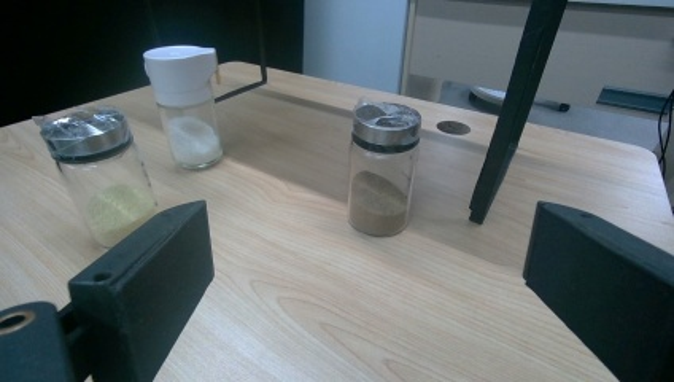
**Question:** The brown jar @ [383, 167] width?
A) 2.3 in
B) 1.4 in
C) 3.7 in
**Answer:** A

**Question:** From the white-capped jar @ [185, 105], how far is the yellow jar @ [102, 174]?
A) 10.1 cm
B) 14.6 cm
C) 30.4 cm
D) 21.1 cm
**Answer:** B

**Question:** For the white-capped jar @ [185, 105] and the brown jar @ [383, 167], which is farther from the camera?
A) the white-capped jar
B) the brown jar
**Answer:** A

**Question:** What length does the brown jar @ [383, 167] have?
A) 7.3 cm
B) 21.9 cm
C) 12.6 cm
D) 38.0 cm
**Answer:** C

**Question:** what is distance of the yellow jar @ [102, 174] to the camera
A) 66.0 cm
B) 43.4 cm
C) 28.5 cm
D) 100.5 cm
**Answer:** C

